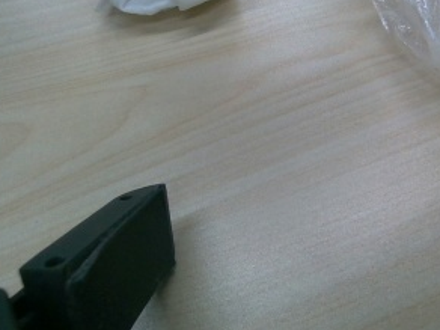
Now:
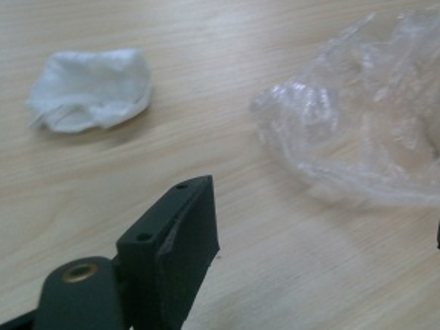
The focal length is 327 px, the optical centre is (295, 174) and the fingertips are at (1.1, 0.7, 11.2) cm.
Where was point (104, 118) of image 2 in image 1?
out of view
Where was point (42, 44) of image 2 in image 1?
out of view
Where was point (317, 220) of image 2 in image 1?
out of view
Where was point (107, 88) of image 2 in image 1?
out of view
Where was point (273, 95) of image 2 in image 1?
out of view
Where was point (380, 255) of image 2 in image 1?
out of view
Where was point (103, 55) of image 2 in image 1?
out of view
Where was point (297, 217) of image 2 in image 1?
[435, 129]
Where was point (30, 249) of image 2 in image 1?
[103, 150]
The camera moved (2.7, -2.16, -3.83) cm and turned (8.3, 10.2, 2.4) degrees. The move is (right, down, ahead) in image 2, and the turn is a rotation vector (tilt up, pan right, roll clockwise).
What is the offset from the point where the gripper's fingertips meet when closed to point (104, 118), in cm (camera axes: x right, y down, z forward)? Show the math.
Match in image 1: out of view, so can't triangulate
Depth ≈ 16.3 cm
Right of the camera = (x - centre x) · depth / focal length = (104 - 295) · 16.3 / 327 = -9.5 cm
Down from the camera = (y - centre y) · depth / focal length = (118 - 174) · 16.3 / 327 = -2.8 cm
Offset = (right, down, depth) - fingertips = (-9.5, -2.8, 16.3) - (1.1, 0.7, 11.2) = (-10.6, -3.5, 5.1) cm
Between the fingers? no
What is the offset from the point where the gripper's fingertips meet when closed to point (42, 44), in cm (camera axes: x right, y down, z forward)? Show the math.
Match in image 1: out of view, so can't triangulate
Depth ≈ 21.2 cm
Right of the camera = (x - centre x) · depth / focal length = (42 - 295) · 21.2 / 327 = -16.4 cm
Down from the camera = (y - centre y) · depth / focal length = (44 - 174) · 21.2 / 327 = -8.4 cm
Offset = (right, down, depth) - fingertips = (-16.4, -8.4, 21.2) - (1.1, 0.7, 11.2) = (-17.5, -9.1, 10.0) cm
Between the fingers? no
